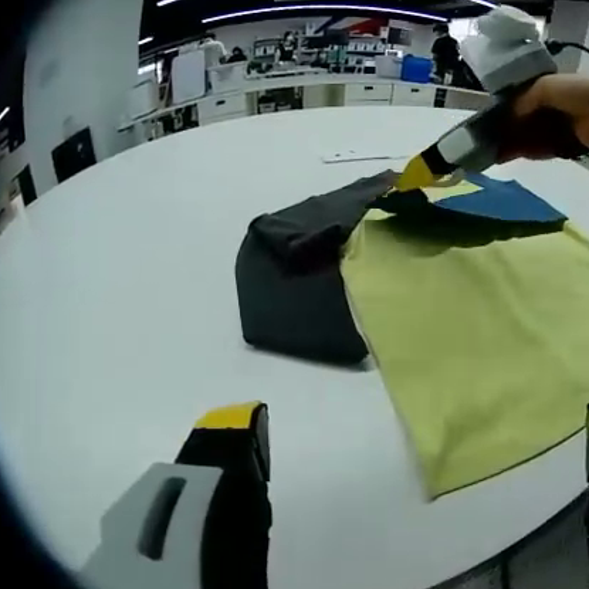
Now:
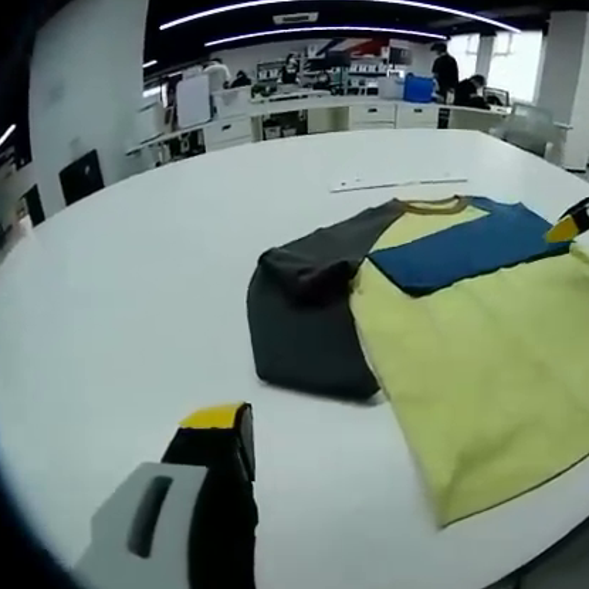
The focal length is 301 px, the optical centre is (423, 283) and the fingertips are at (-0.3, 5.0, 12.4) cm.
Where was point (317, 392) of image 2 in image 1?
[305, 356]
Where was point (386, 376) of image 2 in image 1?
[376, 342]
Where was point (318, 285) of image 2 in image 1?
[309, 249]
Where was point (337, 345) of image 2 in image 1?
[326, 310]
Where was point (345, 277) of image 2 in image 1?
[337, 241]
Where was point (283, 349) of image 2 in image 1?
[271, 314]
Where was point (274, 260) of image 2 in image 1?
[265, 226]
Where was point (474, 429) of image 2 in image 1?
[465, 398]
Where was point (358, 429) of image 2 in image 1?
[346, 395]
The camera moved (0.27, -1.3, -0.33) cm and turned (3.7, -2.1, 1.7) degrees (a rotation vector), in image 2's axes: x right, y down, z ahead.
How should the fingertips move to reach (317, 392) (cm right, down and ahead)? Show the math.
Same point in image 1: (305, 356)
Lens distortion: too large to triangulate
Depth by eye ~ 21.3 cm
Right of the camera ~ -8.3 cm
Down from the camera ~ 8.5 cm
Offset = (right, down, depth) - fingertips = (-8.3, 8.5, 21.3) - (-0.3, 5.0, 12.4) = (-8.0, 3.5, 8.9) cm
Between the fingers? no
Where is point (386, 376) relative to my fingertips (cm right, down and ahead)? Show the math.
Same point in image 1: (376, 342)
Lens distortion: too large to triangulate
Depth by eye ~ 23.1 cm
Right of the camera ~ -3.0 cm
Down from the camera ~ 7.4 cm
Offset = (right, down, depth) - fingertips = (-3.0, 7.4, 23.1) - (-0.3, 5.0, 12.4) = (-2.7, 2.4, 10.7) cm
Between the fingers? no
